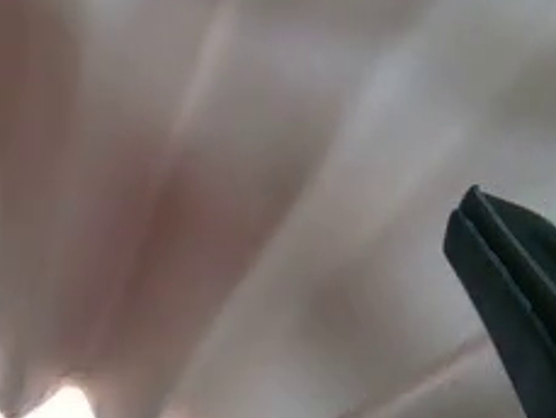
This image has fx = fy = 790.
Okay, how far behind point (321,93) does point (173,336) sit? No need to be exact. 27 cm
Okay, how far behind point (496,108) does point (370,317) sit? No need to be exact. 20 cm
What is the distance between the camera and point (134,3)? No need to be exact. 51 cm
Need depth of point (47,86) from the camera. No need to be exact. 57 cm
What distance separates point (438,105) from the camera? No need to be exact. 55 cm
